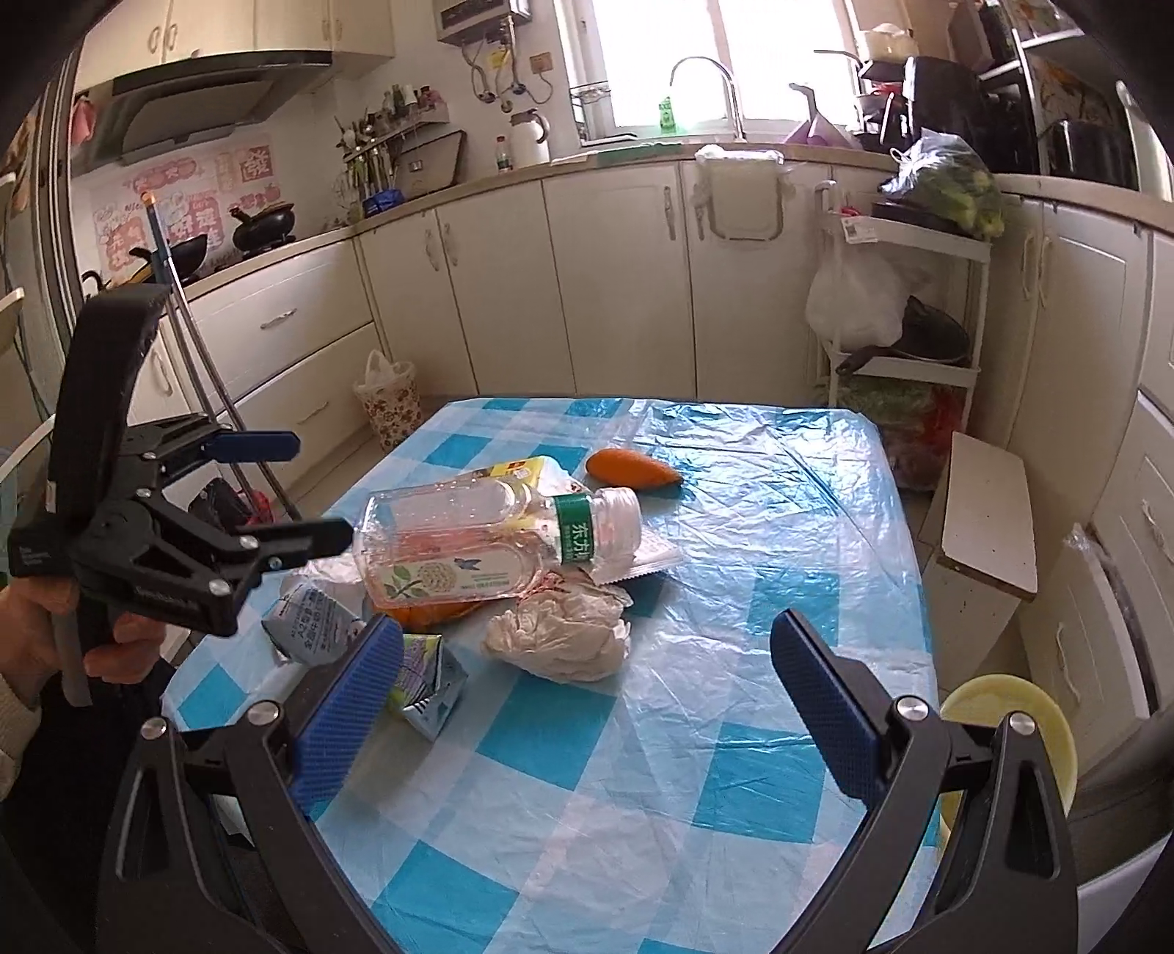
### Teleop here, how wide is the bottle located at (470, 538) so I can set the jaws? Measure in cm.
Around 6.7 centimetres, I'd say.

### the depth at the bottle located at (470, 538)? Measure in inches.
I'd say 9.1 inches.

